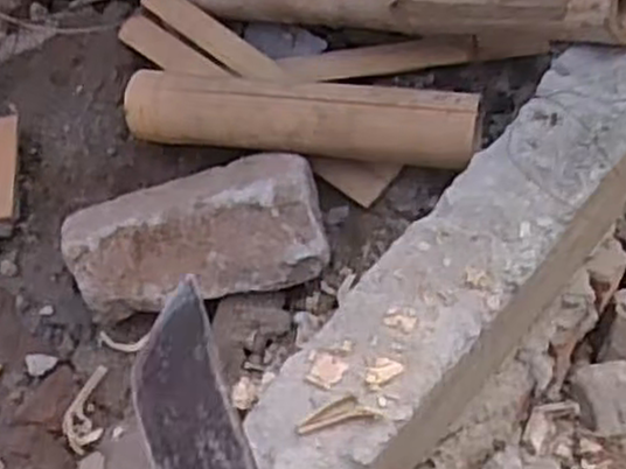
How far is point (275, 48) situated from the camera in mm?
780

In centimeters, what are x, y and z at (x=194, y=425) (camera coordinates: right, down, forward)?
(-4.9, 7.9, 36.9)

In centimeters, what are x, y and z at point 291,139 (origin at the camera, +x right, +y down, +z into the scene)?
(-1.6, -7.2, 67.4)

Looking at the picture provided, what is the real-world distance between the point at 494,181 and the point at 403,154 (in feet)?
0.335

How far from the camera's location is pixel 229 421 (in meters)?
0.355

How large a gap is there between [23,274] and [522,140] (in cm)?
40.7

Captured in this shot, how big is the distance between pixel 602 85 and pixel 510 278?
15.1 cm

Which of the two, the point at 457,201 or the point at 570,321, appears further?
the point at 570,321

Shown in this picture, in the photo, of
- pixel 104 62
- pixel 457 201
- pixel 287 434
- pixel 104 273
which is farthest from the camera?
pixel 104 62

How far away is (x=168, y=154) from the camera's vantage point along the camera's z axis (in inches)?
30.00

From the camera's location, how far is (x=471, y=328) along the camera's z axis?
0.509 meters

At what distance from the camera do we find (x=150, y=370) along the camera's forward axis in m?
0.390

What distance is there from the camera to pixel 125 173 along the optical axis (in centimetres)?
75.2

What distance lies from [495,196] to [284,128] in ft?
0.633

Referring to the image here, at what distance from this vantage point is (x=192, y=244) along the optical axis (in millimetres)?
637

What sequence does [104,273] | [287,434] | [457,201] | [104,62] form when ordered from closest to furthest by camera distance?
1. [287,434]
2. [457,201]
3. [104,273]
4. [104,62]

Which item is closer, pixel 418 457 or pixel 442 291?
pixel 442 291

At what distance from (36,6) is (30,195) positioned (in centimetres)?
22.2

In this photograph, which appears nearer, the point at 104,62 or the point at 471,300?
the point at 471,300

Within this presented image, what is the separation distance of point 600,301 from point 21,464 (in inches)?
18.43

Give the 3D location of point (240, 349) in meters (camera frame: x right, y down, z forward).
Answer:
(-0.053, 0.084, 0.656)

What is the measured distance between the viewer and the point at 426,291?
0.514m

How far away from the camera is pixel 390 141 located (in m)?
0.637
